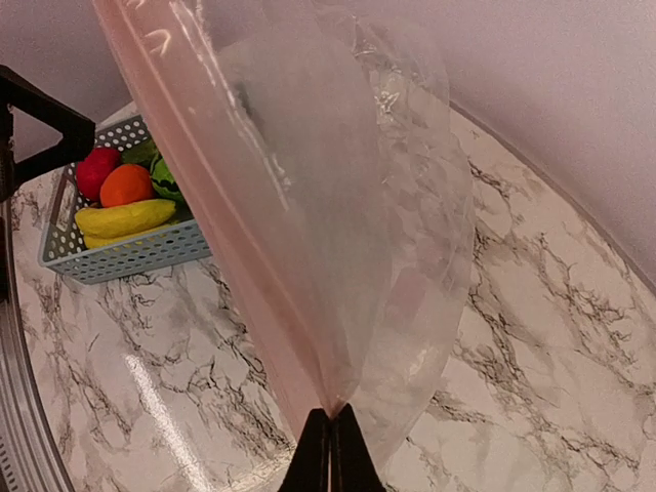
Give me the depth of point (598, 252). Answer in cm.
Roughly 34.3 centimetres from the viewpoint.

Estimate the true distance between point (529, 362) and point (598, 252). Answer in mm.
approx 176 millimetres

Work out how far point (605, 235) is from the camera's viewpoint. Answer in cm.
Its depth is about 35.2 centimetres.

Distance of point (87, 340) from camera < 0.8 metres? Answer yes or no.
Yes

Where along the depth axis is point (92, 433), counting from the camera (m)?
Roughly 0.307 metres.

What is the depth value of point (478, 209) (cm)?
It's about 38.8 centimetres away.

